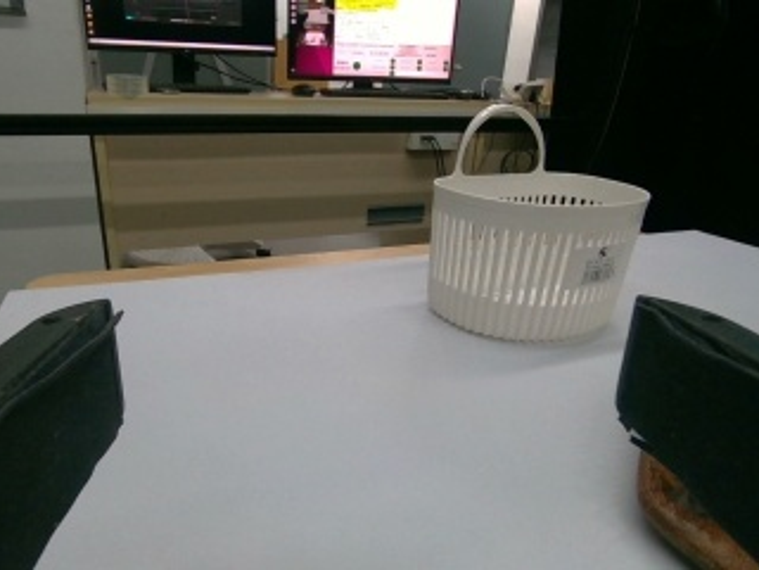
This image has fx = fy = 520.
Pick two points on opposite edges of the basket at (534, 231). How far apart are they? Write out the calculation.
Actual size: about 14.2 cm
Edges: (434, 198), (627, 265)
Apparent size = sqrt((627 - 434)^2 + (265 - 198)^2) = 204 px
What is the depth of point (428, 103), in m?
1.561
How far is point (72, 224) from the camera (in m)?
1.345
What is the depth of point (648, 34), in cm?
114.6
